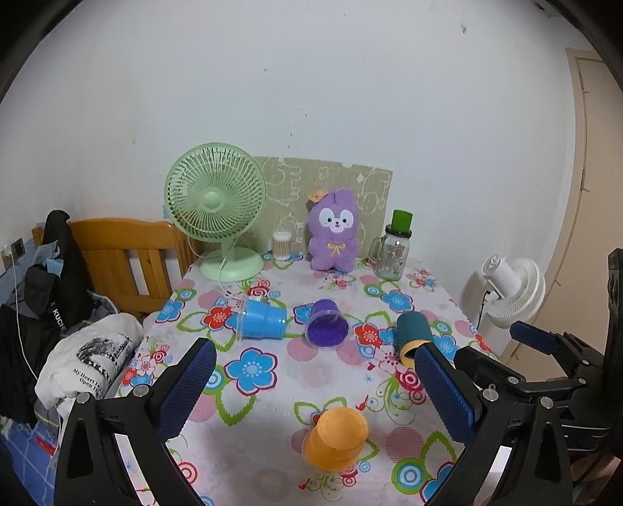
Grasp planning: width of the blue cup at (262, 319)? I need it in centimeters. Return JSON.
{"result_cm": 8.8}

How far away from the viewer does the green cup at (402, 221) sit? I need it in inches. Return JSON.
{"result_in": 22.2}

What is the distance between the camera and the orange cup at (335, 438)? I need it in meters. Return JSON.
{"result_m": 0.190}

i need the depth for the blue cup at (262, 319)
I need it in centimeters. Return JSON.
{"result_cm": 38.0}

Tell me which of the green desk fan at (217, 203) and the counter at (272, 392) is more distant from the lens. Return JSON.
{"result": "green desk fan"}

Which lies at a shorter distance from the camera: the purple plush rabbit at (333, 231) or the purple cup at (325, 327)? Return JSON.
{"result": "purple cup"}

